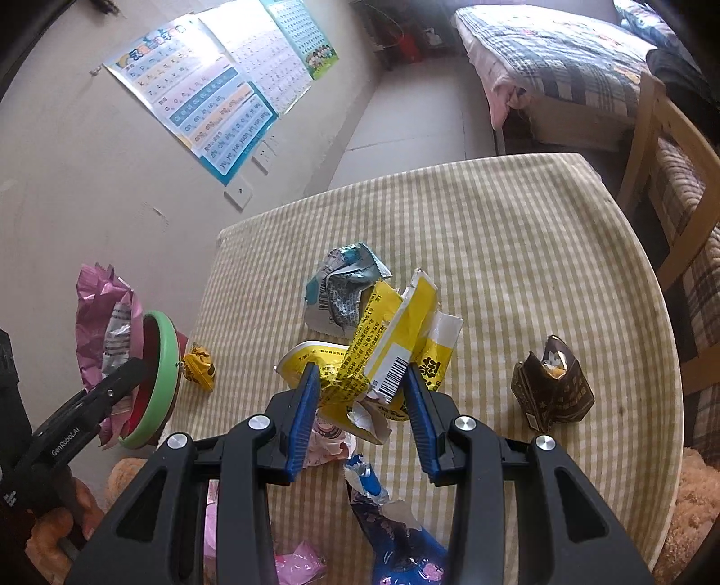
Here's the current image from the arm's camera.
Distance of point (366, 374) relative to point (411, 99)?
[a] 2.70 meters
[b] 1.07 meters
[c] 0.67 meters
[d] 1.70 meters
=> [d]
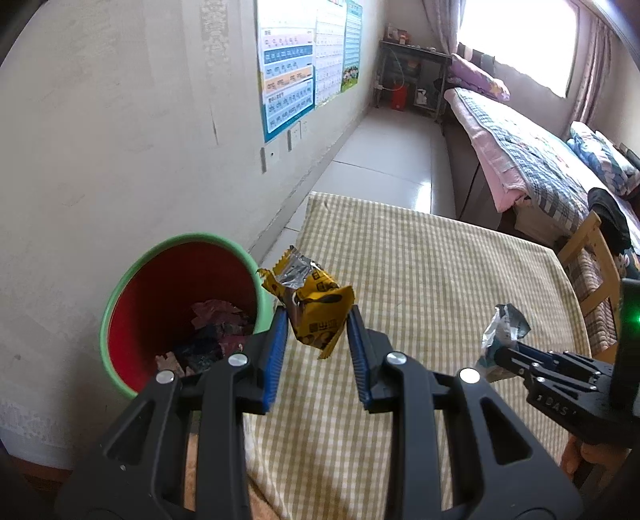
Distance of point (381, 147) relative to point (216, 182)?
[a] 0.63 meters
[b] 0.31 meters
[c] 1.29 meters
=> [c]
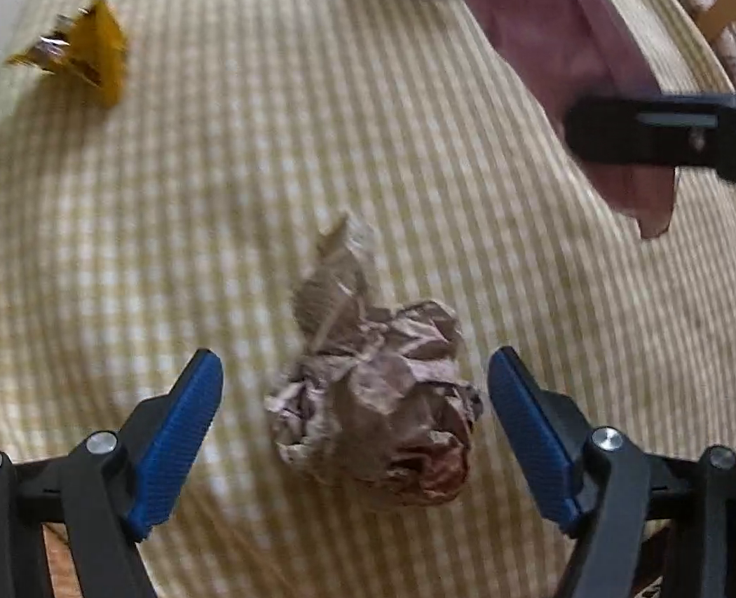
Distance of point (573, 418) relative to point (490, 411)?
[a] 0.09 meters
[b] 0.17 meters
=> [a]
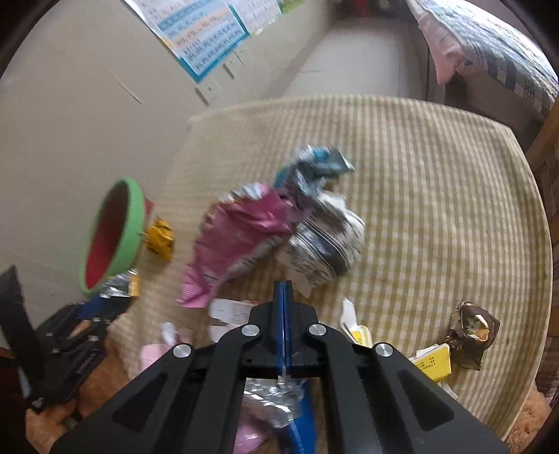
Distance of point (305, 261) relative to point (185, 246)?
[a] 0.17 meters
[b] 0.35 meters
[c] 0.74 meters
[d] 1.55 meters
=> [a]
